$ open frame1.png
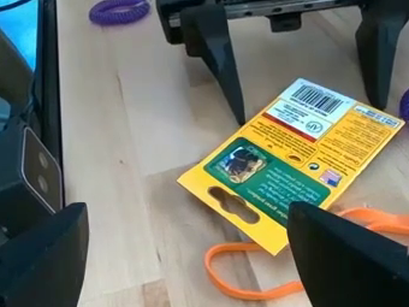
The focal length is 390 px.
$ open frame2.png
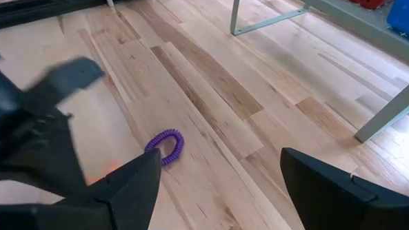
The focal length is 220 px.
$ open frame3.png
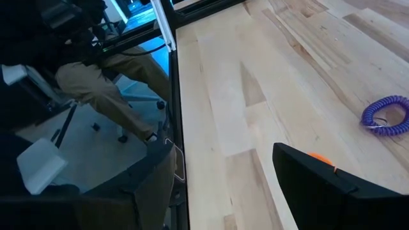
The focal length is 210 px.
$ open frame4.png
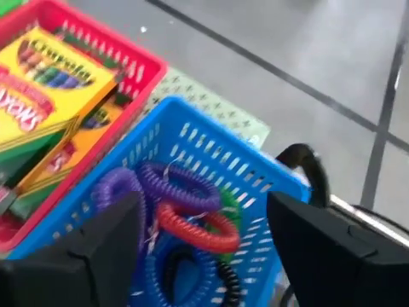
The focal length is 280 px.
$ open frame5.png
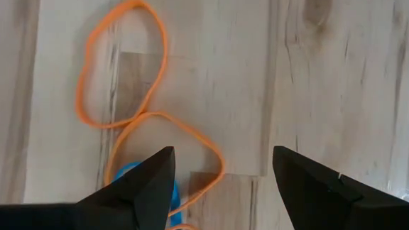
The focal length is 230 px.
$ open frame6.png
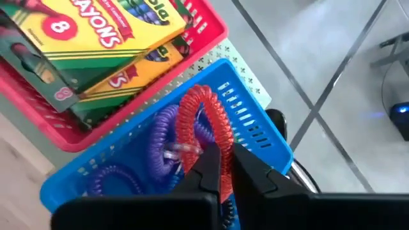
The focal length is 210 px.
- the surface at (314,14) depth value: 2456 millimeters
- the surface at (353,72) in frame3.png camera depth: 283 millimeters
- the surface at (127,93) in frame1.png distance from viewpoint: 300 millimeters
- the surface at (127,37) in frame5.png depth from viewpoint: 126 millimeters
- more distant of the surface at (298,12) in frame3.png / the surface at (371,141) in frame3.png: the surface at (298,12) in frame3.png
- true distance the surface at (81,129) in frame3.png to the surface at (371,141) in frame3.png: 2044 millimeters
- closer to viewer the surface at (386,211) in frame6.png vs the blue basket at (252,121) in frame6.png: the surface at (386,211) in frame6.png
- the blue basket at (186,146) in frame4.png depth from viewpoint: 199 millimeters
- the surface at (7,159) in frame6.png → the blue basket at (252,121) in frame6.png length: 280 millimeters
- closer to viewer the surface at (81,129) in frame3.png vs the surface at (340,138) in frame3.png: the surface at (340,138) in frame3.png
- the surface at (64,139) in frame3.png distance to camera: 1800 millimeters
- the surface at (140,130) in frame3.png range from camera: 1232 millimeters
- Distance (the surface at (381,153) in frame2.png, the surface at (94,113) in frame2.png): 403 millimeters
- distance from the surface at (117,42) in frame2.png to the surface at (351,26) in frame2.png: 388 millimeters
